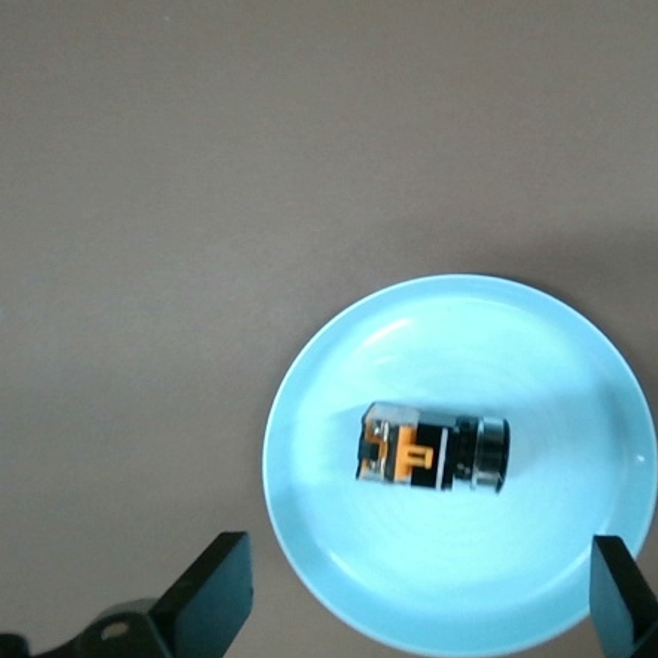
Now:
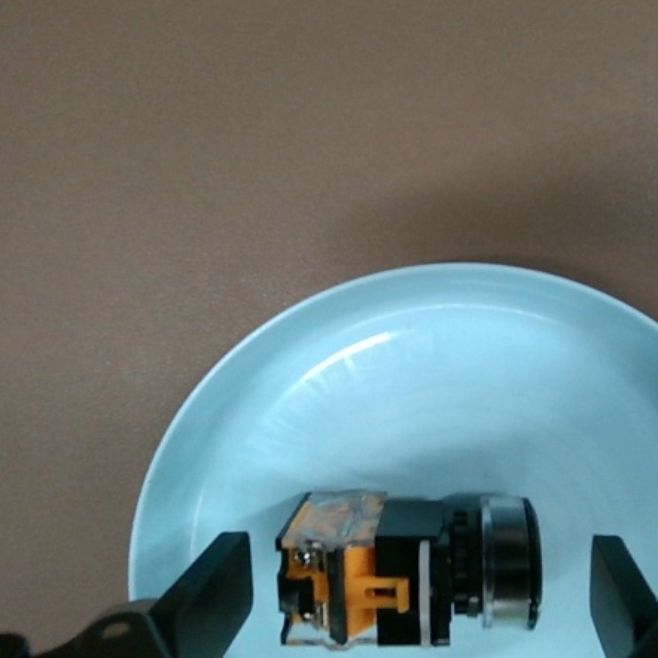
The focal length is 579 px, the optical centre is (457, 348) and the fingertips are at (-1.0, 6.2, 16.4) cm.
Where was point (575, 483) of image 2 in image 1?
[536, 416]
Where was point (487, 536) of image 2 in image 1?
[480, 437]
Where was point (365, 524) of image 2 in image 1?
[411, 417]
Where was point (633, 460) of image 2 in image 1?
[573, 408]
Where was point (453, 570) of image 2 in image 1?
[458, 449]
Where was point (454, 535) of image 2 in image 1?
[462, 431]
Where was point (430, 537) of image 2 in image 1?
[449, 427]
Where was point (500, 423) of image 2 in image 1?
[496, 375]
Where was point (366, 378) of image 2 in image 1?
[418, 338]
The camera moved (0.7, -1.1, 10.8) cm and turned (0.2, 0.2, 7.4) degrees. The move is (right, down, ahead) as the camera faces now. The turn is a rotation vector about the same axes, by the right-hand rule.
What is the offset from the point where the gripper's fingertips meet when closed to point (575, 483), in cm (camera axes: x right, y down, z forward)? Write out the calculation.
Match in image 1: (536, 416)
Lens distortion: small
With the camera's turn undone = (536, 416) rotated by (-0.2, -0.2, -7.4) degrees = (542, 407)
Parallax in y = 407 − 483 = -76 px
Pixels from centre = 407 − 348 = 59 px
Depth = (focal length × move down − pixels from centre × move ahead) ÷ parallax = (579 × (-1.1) − 59 × 10.8) ÷ (-76) = (-636.9 − 637.2) ÷ (-76) = -1274.1 ÷ (-76) = 16.8 cm
Right of the camera = (x − centre x) × depth ÷ focal length = (575 − 457) × 16.8 ÷ 579 = 3.4 cm
Down from the camera = (y − centre y) × depth ÷ focal length = (483 − 348) × 16.8 ÷ 579 = 3.9 cm
From the fingertips = (right, down, depth) − fingertips = (3.4, 3.9, 16.8) − (-1.0, 6.2, 16.4) = (4.4, -2.3, 0.4) cm
Between the fingers? no
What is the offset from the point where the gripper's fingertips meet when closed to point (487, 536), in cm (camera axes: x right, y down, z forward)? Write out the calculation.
Match in image 1: (480, 437)
Lens distortion: small
With the camera's turn undone = (480, 437) rotated by (-0.2, -0.2, -7.4) degrees = (489, 435)
Parallax in y = 435 − 536 = -101 px
Pixels from centre = 435 − 348 = 87 px
Depth = (focal length × move down − pixels from centre × move ahead) ÷ parallax = (579 × (-1.1) − 87 × 10.8) ÷ (-101) = (-636.9 − 939.6) ÷ (-101) = -1576.5 ÷ (-101) = 15.6 cm
Right of the camera = (x − centre x) × depth ÷ focal length = (487 − 457) × 15.6 ÷ 579 = 0.8 cm
Down from the camera = (y − centre y) × depth ÷ focal length = (536 − 348) × 15.6 ÷ 579 = 5.1 cm
From the fingertips = (right, down, depth) − fingertips = (0.8, 5.1, 15.6) − (-1.0, 6.2, 16.4) = (1.8, -1.1, -0.8) cm
Between the fingers? maybe
